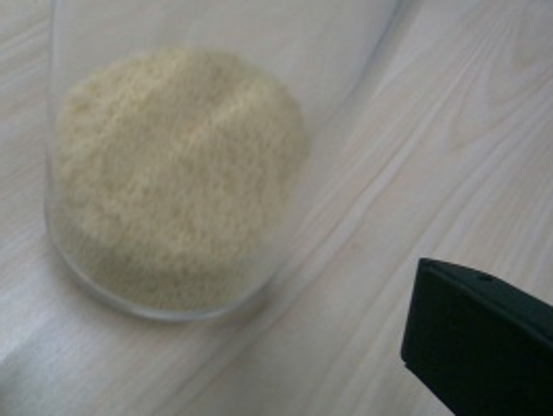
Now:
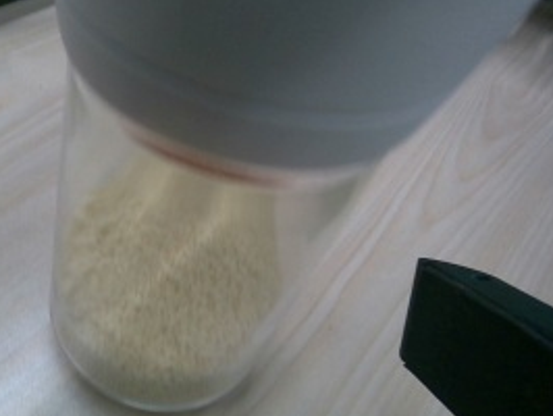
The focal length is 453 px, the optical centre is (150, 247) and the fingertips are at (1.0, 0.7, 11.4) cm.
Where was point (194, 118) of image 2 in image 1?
out of view
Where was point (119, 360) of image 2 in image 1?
[124, 248]
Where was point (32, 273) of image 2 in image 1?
[25, 186]
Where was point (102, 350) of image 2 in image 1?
[105, 237]
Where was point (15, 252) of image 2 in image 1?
[7, 164]
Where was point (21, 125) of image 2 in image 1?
[14, 38]
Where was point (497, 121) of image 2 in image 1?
[531, 47]
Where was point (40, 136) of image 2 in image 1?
[35, 49]
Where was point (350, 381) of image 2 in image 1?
[377, 302]
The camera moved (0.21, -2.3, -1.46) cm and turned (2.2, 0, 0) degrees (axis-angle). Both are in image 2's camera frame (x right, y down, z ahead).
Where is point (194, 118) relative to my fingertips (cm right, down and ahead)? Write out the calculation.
In image 1: out of view, so can't triangulate
Depth ≈ 9.1 cm
Right of the camera = (x - centre x) · depth / focal length = (194 - 150) · 9.1 / 453 = 0.9 cm
Down from the camera = (y - centre y) · depth / focal length = (118 - 247) · 9.1 / 453 = -2.6 cm
From the fingertips = (right, down, depth) - fingertips = (0.9, -2.6, 9.1) - (1.0, 0.7, 11.4) = (-0.1, -3.3, -2.3) cm
Is that point where the fingertips would close? no
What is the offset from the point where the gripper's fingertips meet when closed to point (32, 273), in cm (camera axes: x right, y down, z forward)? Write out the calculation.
In image 1: (25, 186)
Lens distortion: small
Corrected for the turn = (25, 186) rotated by (-2.2, 0, 0) degrees = (26, 204)
Disparity in y = 204 - 273 = -69 px
Pixels from centre = 204 - 247 = -43 px
Depth = (focal length · move down - pixels from centre · move ahead) / disparity = (453 · (-2.3) - (-43) · (-1.46)) / (-69) = (-1041.9 - 62.78) / (-69) = -1104.68 / (-69) = 16.0 cm
Right of the camera = (x - centre x) · depth / focal length = (32 - 150) · 16.0 / 453 = -4.2 cm
Down from the camera = (y - centre y) · depth / focal length = (273 - 247) · 16.0 / 453 = 0.9 cm
From the fingertips = (right, down, depth) - fingertips = (-4.2, 0.9, 16.0) - (1.0, 0.7, 11.4) = (-5.2, 0.2, 4.6) cm
Is that point where the fingertips would close? no
